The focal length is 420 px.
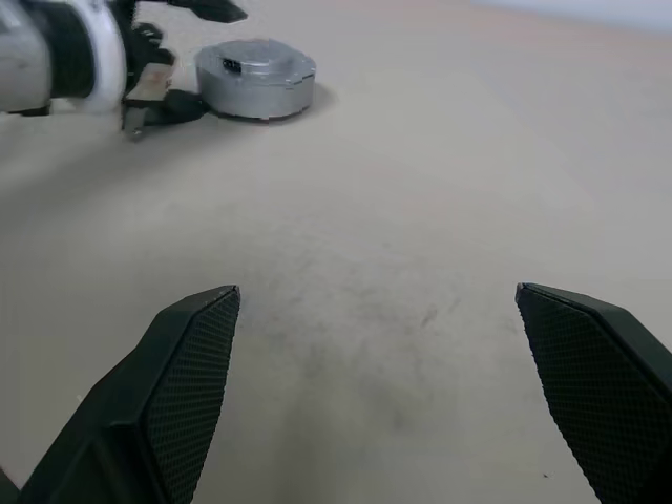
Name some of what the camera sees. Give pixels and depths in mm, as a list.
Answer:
- closed motor assembly [254, 76]: 289 mm

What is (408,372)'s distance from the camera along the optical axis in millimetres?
150

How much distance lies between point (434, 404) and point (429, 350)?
2.3cm

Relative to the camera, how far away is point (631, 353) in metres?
0.066

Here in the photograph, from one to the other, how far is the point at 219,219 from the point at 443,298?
0.130 m

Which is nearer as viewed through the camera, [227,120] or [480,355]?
[480,355]

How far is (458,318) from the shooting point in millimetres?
166

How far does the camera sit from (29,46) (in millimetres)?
194

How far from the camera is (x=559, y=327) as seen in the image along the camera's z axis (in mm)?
84

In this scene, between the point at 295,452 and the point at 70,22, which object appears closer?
the point at 295,452

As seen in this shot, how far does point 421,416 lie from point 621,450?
0.076 meters

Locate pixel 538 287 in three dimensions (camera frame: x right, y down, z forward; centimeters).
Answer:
(4.9, 0.8, 9.6)

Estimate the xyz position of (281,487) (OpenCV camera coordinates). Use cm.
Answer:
(-1.4, 6.9, 12.0)

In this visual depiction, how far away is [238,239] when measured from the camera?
8.58 inches

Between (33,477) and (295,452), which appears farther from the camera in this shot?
(295,452)

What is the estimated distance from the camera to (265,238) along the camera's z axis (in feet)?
0.710

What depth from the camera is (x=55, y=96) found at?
0.713 ft

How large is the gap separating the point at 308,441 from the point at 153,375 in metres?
0.084
